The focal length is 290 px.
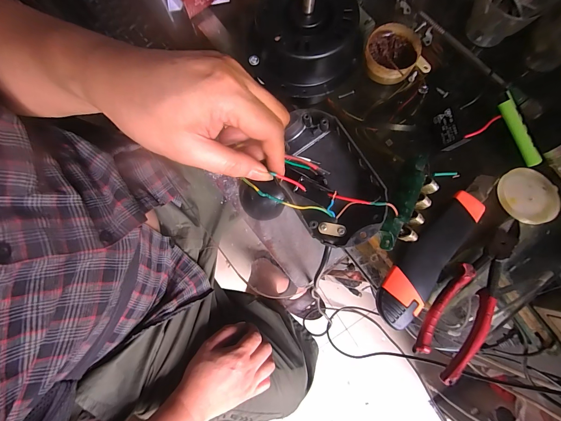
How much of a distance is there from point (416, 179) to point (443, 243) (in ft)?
0.22

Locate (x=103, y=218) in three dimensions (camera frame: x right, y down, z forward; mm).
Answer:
(-199, 9, 325)

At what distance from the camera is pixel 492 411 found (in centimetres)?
87.1

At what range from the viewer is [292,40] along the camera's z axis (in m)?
0.24

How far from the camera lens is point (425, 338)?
0.25 metres

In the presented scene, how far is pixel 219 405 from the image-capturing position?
1.370 ft

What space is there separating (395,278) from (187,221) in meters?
0.35

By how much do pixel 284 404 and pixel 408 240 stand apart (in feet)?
1.28

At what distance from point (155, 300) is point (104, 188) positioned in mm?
196

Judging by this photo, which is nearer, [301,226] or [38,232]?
[38,232]

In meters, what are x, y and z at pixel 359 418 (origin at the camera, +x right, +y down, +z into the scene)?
(0.285, 0.745, 1.040)

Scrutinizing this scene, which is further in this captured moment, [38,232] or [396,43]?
[396,43]

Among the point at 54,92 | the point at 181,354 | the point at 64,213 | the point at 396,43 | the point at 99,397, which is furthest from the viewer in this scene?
the point at 181,354

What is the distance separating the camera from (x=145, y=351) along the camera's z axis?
1.415ft

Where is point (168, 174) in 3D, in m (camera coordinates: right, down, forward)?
(-0.183, -0.060, 0.475)

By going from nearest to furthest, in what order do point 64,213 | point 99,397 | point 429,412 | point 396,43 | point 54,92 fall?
point 54,92 → point 64,213 → point 396,43 → point 99,397 → point 429,412

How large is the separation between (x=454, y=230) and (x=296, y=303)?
0.81 meters

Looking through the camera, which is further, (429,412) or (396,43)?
(429,412)

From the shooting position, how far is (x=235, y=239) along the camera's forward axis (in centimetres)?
109.8

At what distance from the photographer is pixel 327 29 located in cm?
24.0

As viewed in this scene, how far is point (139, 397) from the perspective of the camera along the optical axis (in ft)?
1.40

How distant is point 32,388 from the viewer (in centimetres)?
26.7

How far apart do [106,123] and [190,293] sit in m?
0.39
